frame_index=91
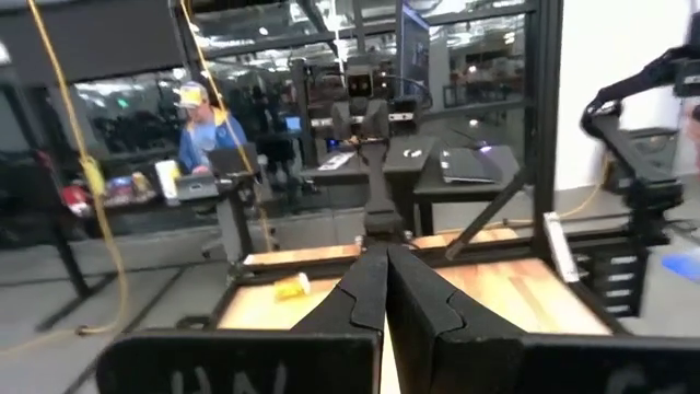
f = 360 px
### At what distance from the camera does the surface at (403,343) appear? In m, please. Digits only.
0.08

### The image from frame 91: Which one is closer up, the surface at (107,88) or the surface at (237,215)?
surface at (237,215)

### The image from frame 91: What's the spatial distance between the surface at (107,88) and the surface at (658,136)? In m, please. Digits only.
5.24

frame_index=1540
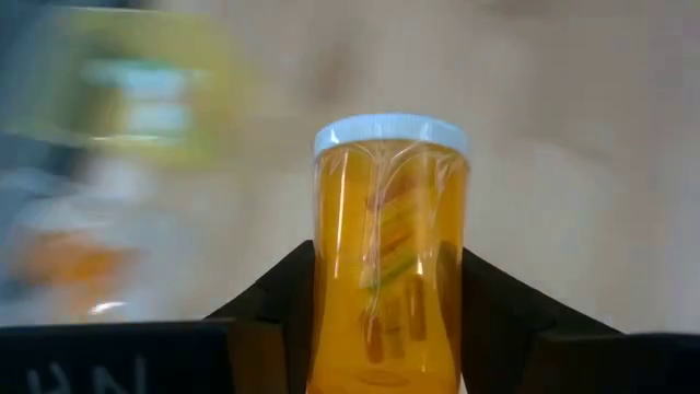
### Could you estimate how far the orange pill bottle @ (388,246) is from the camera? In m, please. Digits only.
0.08

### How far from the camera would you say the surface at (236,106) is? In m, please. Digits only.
0.31

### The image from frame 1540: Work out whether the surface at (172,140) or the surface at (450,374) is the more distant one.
surface at (172,140)

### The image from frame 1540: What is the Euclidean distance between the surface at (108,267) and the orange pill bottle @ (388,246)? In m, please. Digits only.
0.33

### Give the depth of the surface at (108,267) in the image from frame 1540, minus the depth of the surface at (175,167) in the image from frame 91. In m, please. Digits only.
-1.95

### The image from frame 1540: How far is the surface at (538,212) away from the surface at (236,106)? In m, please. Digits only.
0.26

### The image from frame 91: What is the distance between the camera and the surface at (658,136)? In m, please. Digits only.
3.13

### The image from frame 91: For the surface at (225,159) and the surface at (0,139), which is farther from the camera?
surface at (0,139)

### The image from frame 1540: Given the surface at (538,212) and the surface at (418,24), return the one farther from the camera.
surface at (418,24)

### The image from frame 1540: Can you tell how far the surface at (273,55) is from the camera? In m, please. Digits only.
0.31

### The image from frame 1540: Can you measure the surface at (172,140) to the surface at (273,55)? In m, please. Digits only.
0.12

